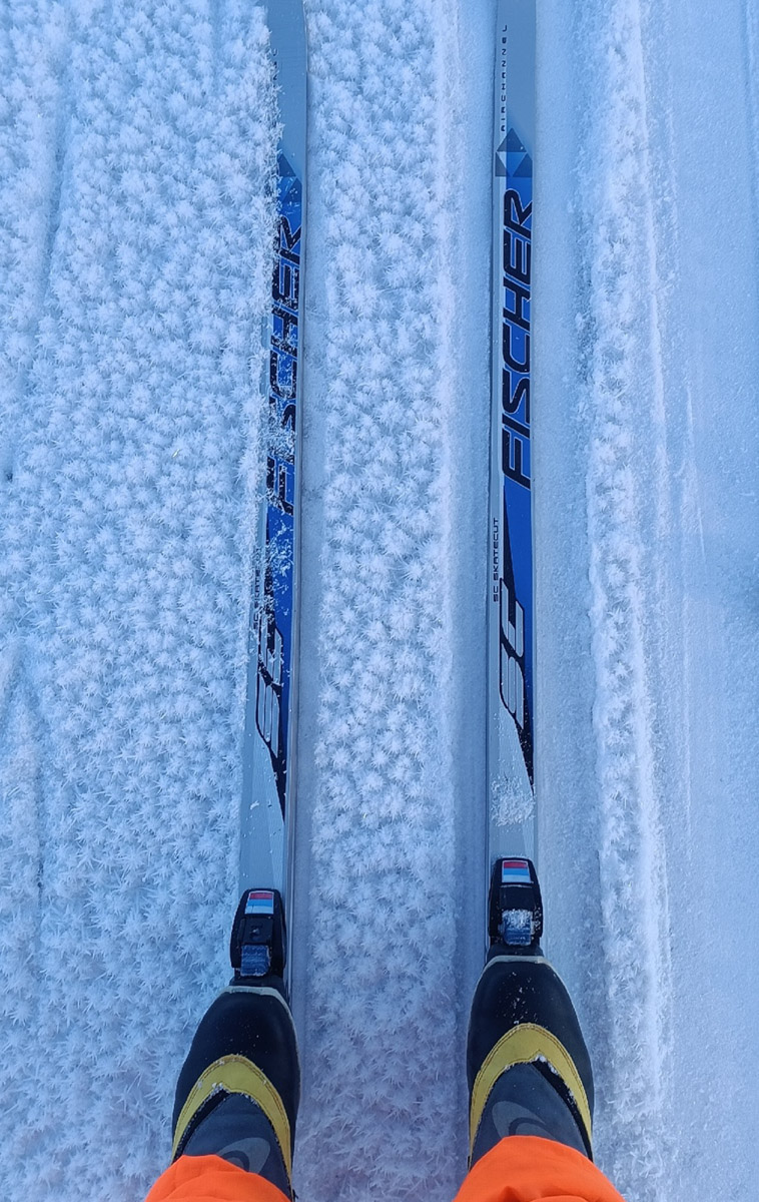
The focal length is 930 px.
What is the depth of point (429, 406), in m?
0.883
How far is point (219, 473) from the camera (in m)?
0.885
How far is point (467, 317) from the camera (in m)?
0.909
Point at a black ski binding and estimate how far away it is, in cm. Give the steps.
Location: (516, 906)
Opposite edges: (512, 855), (518, 952)
Size in pixels = sqrt((518 - 512)^2 + (952 - 855)^2) = 97 px
Actual size: about 8.5 cm
Depth = focal length * actual size / size in pixels = 930 * 8.5 / 97 = 81.5 cm
